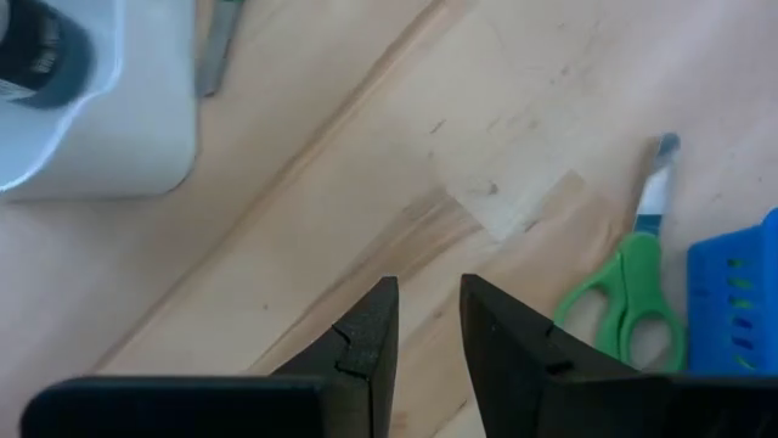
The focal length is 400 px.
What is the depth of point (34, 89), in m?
0.18
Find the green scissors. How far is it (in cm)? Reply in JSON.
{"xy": [627, 279], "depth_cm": 17.5}
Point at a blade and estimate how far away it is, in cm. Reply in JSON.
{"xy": [654, 198], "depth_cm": 18.1}
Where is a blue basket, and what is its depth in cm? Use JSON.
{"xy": [733, 259], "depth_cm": 14.4}
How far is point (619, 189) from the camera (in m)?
0.18
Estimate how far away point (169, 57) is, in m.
0.17
